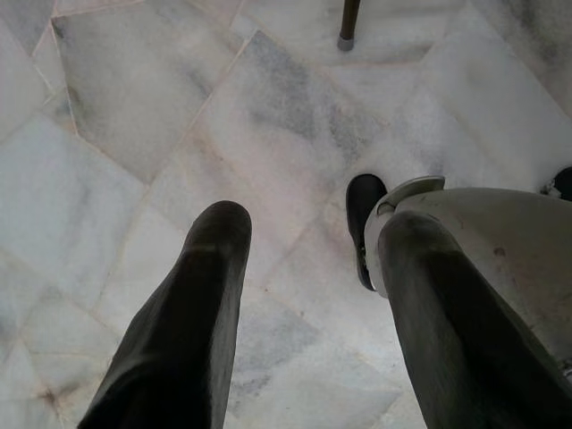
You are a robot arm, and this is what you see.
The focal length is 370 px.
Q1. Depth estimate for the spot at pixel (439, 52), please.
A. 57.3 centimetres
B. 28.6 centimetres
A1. A

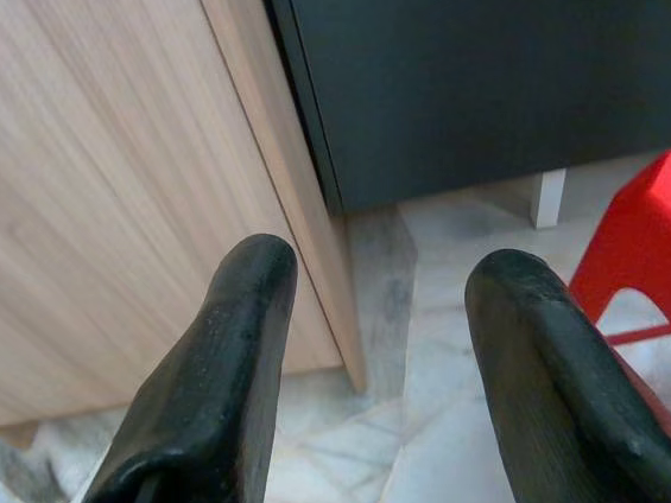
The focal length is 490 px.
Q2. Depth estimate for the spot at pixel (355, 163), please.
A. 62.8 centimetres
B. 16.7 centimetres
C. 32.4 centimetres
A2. A

